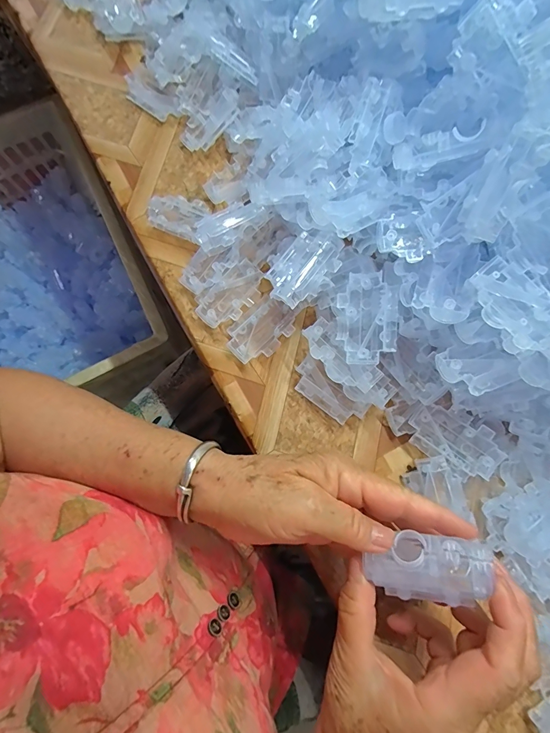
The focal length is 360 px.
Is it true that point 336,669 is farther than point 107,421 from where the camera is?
No

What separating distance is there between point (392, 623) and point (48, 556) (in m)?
0.23

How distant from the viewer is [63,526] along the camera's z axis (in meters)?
0.20

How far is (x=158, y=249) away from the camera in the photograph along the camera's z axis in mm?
347

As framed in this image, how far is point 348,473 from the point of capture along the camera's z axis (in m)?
0.22

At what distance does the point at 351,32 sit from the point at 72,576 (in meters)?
0.44

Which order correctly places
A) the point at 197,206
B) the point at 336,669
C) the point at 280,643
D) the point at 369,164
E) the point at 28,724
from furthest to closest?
1. the point at 280,643
2. the point at 197,206
3. the point at 369,164
4. the point at 336,669
5. the point at 28,724

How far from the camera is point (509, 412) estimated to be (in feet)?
0.89

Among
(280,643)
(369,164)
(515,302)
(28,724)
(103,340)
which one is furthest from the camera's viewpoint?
(103,340)

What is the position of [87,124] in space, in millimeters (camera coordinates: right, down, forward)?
(-195, -252, 371)

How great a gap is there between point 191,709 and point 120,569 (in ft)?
0.29

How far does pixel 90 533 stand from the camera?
0.688ft

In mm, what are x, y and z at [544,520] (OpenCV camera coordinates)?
(197, 112, 260)

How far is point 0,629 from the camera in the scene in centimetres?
16.0

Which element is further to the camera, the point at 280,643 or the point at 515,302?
the point at 280,643

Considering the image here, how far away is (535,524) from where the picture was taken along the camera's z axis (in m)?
0.26

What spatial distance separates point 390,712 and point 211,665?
4.69 inches

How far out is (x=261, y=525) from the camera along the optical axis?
0.659ft

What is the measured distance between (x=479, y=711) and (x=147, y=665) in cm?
17.5

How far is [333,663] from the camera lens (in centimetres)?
21.4

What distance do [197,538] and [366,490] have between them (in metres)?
0.16

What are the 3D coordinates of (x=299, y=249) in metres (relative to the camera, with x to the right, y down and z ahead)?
(0.020, -0.094, 0.285)

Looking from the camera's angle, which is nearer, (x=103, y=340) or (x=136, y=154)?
(x=136, y=154)
